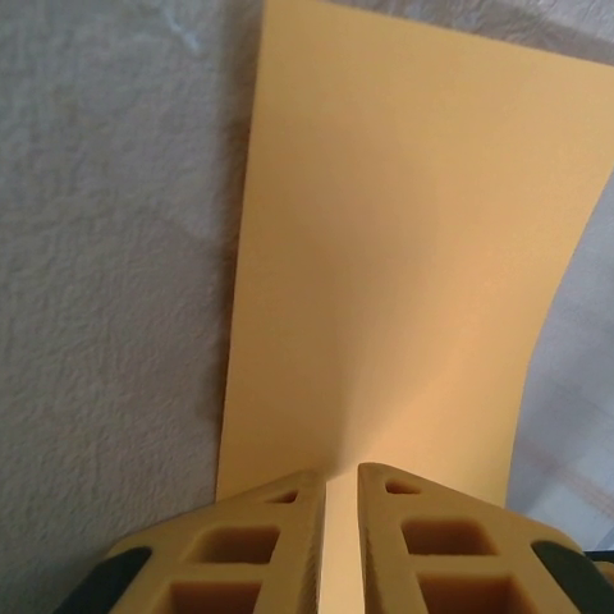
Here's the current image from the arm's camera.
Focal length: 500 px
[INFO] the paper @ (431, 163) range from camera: 3.0 inches
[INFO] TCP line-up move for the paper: right by 0.6 inches / up by 2.3 inches
